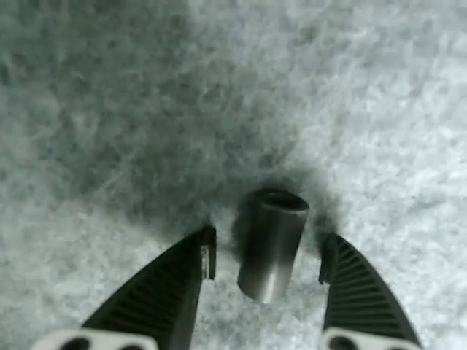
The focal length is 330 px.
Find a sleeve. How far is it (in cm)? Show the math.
Location: (271, 244)
Opposite edges: (257, 299), (284, 190)
Size in the image = sqrt((284 - 257)**2 + (299 - 190)**2) = 112 px
True size ~ 3.6 cm
Depth = focal length * true size / size in the image = 330 * 3.6 / 112 = 10.6 cm
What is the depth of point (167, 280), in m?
0.096
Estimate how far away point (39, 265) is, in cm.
12.3
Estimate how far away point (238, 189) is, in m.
0.109
